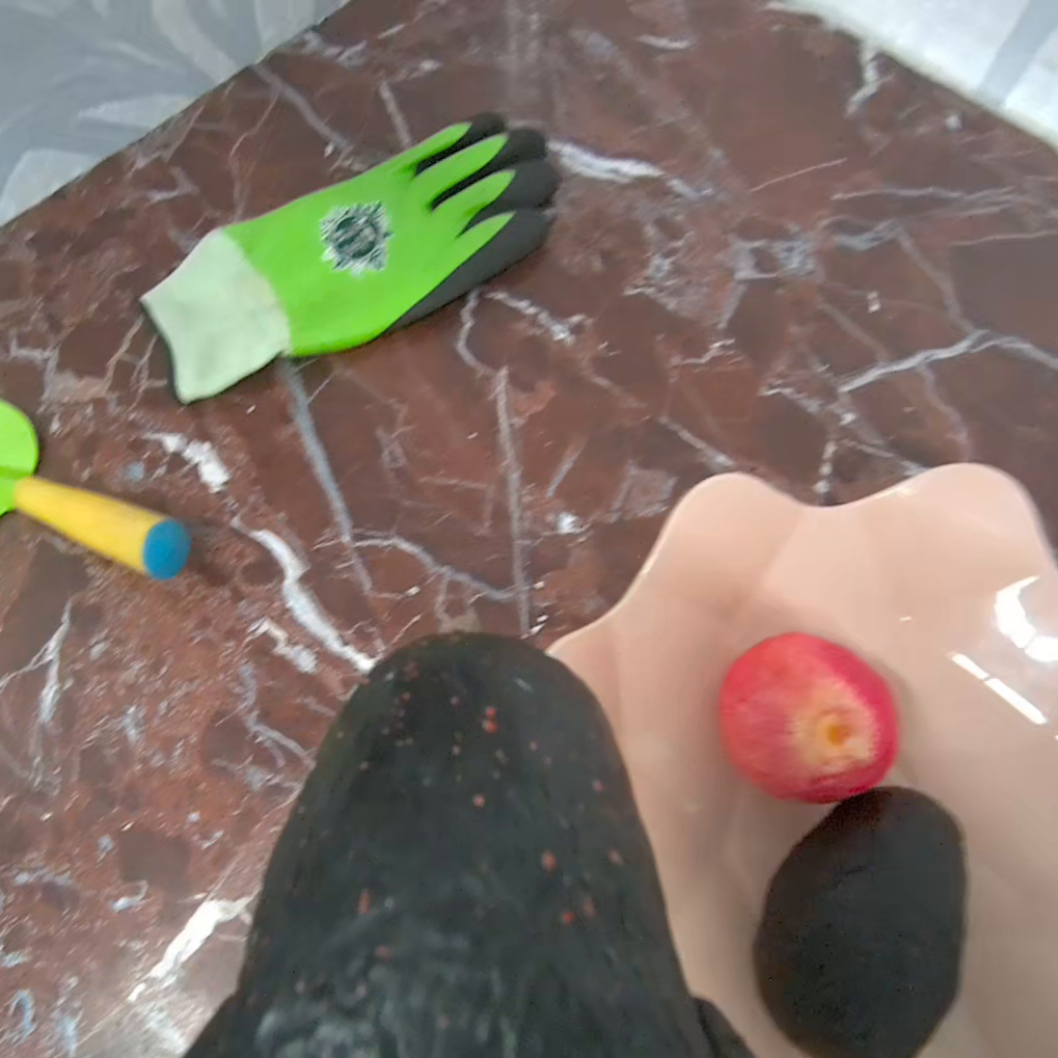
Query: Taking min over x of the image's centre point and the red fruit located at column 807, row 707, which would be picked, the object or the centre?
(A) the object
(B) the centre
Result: B
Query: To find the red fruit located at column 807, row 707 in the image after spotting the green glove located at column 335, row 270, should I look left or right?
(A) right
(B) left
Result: A
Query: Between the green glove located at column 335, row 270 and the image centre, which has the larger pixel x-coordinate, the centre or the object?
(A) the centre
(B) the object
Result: A
